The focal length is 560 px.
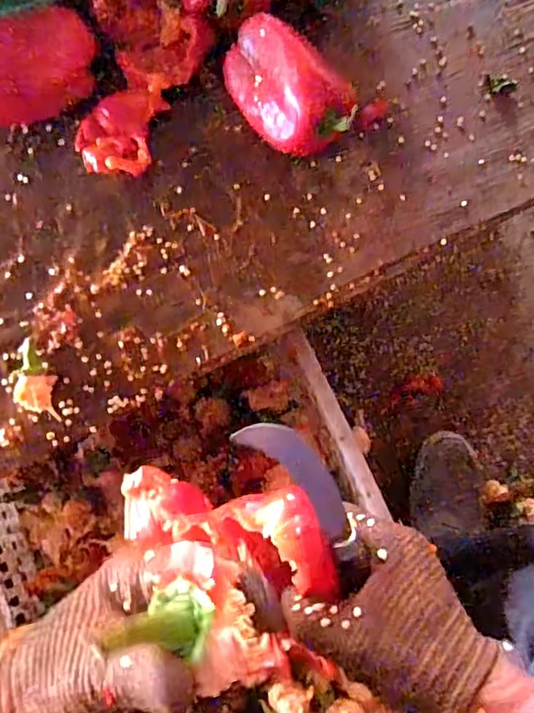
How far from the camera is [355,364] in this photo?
83.3 cm

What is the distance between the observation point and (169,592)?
23.4 cm

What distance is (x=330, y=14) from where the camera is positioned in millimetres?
503

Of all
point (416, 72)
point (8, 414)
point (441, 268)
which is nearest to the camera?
point (8, 414)

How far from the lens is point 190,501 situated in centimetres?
37.7

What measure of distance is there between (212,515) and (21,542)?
364 millimetres

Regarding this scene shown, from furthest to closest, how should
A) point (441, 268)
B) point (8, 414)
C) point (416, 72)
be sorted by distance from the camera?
point (441, 268), point (416, 72), point (8, 414)

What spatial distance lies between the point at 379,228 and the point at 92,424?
29.3cm

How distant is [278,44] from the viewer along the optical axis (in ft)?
1.492

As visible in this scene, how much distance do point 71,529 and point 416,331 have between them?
54.2 centimetres

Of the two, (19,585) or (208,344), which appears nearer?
(208,344)

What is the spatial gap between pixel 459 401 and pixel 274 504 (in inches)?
22.32

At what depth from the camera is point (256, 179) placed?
495 mm

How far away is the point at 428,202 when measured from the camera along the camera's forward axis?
1.602ft

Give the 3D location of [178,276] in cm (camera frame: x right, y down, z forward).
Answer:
(-7.5, -6.8, 47.7)

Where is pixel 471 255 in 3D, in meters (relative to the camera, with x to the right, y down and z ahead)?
(0.312, -0.153, 0.853)

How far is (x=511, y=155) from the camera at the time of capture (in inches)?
19.51

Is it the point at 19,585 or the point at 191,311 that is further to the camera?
the point at 19,585

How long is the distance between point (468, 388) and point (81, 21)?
66.1 cm

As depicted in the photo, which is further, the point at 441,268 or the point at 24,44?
the point at 441,268

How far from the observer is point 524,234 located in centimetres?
86.7

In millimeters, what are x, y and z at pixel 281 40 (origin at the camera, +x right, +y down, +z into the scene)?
(12, -255, 452)

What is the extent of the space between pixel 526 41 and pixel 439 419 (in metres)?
0.481
